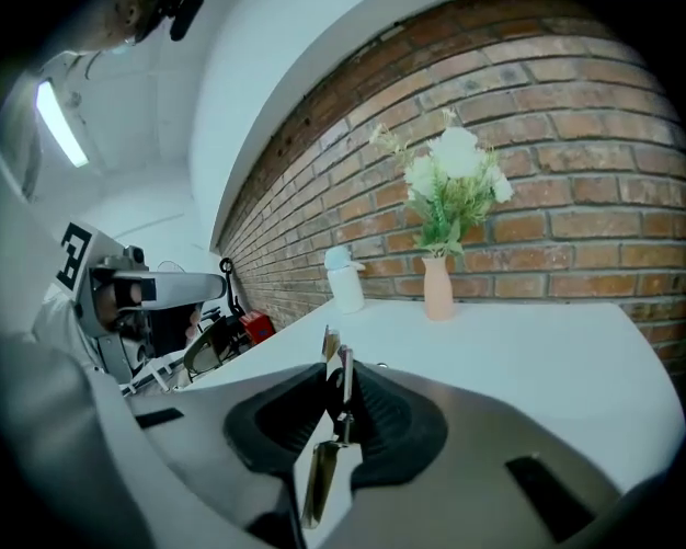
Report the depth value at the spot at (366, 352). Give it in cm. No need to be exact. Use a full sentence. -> The estimated depth of the spot at (366, 352) from the camera is 29 cm.
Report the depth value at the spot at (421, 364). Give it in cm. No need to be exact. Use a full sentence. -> The estimated depth of the spot at (421, 364) from the camera is 22 cm.
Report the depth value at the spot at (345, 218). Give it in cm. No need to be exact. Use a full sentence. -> The estimated depth of the spot at (345, 218) from the camera is 47 cm.
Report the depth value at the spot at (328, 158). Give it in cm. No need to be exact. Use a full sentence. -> The estimated depth of the spot at (328, 158) from the camera is 44 cm.
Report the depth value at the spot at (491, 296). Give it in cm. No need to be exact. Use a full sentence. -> The estimated depth of the spot at (491, 296) from the camera is 28 cm.
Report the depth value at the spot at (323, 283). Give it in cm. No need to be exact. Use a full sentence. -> The estimated depth of the spot at (323, 283) from the camera is 65 cm.
